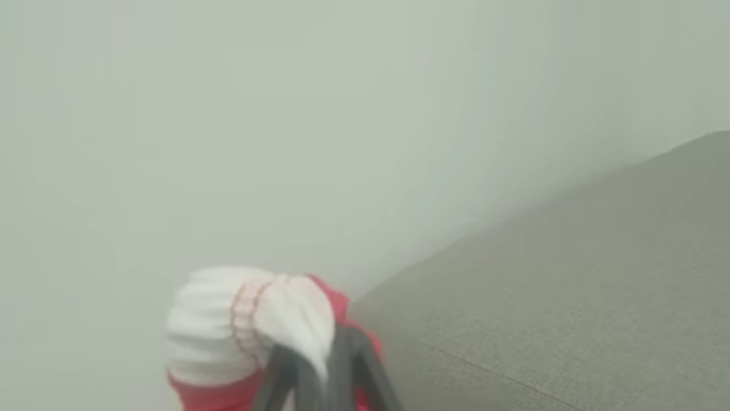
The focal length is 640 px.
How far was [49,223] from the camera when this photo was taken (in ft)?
1.89

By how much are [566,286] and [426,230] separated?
1.048ft

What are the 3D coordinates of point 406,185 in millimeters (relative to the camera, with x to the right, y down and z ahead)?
(62, -26, 915)

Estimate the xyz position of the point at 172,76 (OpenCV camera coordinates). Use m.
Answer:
(-0.187, -0.125, 0.640)

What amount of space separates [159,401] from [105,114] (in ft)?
1.05

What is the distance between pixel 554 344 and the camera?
0.58 metres

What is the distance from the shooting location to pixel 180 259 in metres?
0.68

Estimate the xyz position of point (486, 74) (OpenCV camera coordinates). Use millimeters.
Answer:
(182, -190, 981)

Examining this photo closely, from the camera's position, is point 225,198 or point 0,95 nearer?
point 0,95

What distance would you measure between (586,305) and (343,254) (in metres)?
0.33

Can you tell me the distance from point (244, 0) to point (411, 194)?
14.52 inches

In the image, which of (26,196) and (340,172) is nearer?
(26,196)

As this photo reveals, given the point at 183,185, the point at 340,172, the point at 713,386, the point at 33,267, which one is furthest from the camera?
the point at 340,172

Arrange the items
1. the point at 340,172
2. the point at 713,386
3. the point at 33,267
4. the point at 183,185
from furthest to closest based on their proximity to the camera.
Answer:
the point at 340,172
the point at 183,185
the point at 33,267
the point at 713,386

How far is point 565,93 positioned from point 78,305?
2.895 feet

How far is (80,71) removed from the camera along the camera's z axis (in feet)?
1.89

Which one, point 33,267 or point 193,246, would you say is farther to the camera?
point 193,246

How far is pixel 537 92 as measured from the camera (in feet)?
3.57

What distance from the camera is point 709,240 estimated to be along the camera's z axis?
2.529 feet

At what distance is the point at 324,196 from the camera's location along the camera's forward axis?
812mm

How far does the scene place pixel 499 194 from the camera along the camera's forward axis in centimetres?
108.5

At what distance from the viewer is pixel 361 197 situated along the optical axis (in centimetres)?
86.1

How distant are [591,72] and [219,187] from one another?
78.2 centimetres
